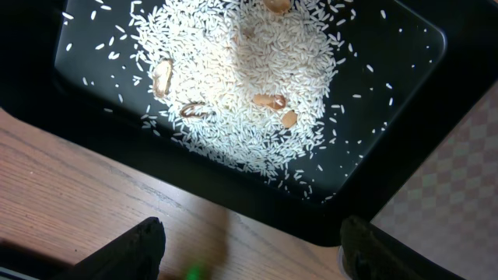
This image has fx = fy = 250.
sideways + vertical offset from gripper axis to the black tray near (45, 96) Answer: 14.7cm to the left and 2.1cm up
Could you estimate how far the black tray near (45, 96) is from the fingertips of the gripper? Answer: 18.2cm
